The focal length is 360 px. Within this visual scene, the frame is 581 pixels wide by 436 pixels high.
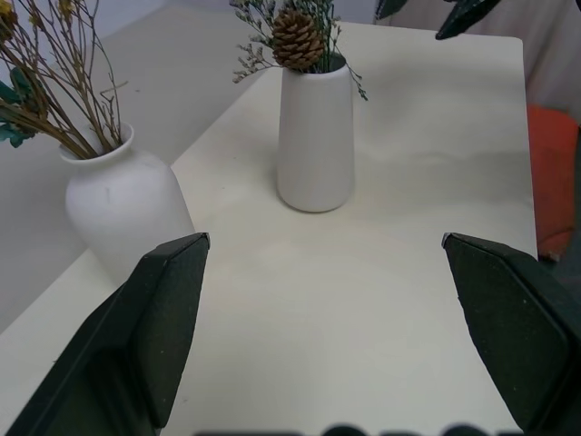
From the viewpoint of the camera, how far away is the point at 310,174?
1.053 ft

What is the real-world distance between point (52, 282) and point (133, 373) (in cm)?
32.3

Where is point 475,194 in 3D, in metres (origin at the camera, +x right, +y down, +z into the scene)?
(0.189, -0.026, 0.366)

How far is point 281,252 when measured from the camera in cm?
32.9

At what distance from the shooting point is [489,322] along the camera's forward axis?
0.080m

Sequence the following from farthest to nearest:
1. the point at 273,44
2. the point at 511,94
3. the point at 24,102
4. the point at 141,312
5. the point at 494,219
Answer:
1. the point at 511,94
2. the point at 494,219
3. the point at 273,44
4. the point at 24,102
5. the point at 141,312

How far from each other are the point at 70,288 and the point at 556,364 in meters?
0.352

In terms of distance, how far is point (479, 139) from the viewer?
43.2 cm

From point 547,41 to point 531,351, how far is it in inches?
49.00

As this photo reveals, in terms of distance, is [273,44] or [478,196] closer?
[273,44]

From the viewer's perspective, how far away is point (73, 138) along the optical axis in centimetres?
22.2

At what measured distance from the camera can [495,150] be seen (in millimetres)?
415

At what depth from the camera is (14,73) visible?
185 millimetres

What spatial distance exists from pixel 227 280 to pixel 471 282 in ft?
0.813

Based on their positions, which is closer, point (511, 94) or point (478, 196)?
point (478, 196)

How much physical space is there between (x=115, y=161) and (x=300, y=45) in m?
0.146

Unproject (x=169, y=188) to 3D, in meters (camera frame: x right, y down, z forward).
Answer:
(-0.088, -0.022, 0.255)

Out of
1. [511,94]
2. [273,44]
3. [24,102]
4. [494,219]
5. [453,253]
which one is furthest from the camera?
[511,94]

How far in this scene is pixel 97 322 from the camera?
6.2 cm

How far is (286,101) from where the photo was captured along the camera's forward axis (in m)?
0.287

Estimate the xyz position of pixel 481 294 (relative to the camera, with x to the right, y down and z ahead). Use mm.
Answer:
(44, 18, 83)

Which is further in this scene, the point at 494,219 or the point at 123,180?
the point at 494,219

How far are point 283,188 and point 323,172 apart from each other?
45mm
